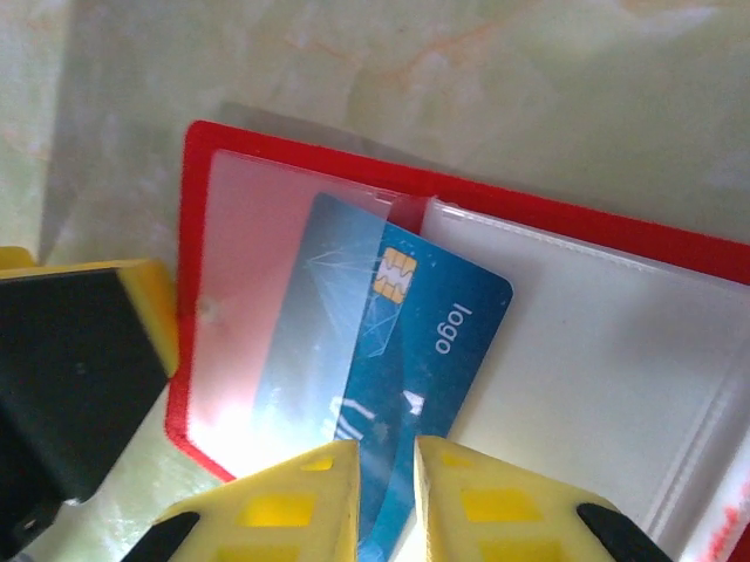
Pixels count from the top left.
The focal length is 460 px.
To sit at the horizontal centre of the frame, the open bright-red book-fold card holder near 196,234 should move right.
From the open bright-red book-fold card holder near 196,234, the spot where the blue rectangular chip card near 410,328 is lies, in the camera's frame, 0.066 meters right, 0.026 meters down and 0.038 meters back.
